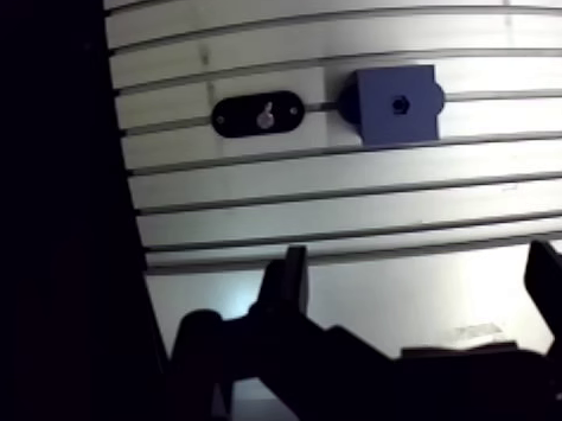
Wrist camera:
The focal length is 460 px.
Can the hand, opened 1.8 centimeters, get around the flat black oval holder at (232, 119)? No
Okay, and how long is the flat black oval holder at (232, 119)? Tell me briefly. Best guess, 10.7 centimeters.
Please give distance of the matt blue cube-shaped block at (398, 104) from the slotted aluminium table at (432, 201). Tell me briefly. roughly 13.9 centimeters
